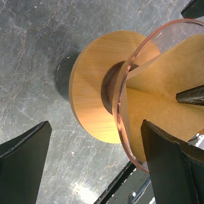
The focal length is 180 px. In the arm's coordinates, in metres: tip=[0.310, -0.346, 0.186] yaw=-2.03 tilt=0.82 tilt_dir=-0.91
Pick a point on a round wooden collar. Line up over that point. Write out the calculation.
Round wooden collar: at (95, 83)
Spot straight below the gripper: (81, 116)
Error right in the image: about 0.014 m
Error up in the image: about 0.032 m
Image right, in the arm's axes = (cos(yaw), sin(yaw)) = (cos(-2.03), sin(-2.03)) = (-0.443, -0.896)
Image up, in the arm's axes = (-sin(yaw), cos(yaw)) = (0.896, -0.443)
Move = error right * image right + error up * image up = 0.014 * (-0.443, -0.896) + 0.032 * (0.896, -0.443) = (0.022, -0.027) m
Goal = tip + move = (0.310, -0.346) + (0.022, -0.027) = (0.332, -0.373) m
Length of the move = sqrt(0.022^2 + (-0.027)^2) = 0.035 m
Lined up already (within 0.02 m)? 0.035 >= 0.02, so no
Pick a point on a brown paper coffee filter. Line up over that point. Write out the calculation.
Brown paper coffee filter: at (170, 102)
Spot straight below the gripper: (81, 116)
Error right in the image: about 0.069 m
Error up in the image: about 0.016 m
Image right, in the arm's axes = (cos(yaw), sin(yaw)) = (cos(-2.03), sin(-2.03)) = (-0.443, -0.896)
Image up, in the arm's axes = (-sin(yaw), cos(yaw)) = (0.896, -0.443)
Move = error right * image right + error up * image up = 0.069 * (-0.443, -0.896) + 0.016 * (0.896, -0.443) = (-0.016, -0.069) m
Goal = tip + move = (0.310, -0.346) + (-0.016, -0.069) = (0.294, -0.415) m
Length of the move = sqrt((-0.016)^2 + (-0.069)^2) = 0.071 m
Lined up already (within 0.02 m)? 0.071 >= 0.02, so no
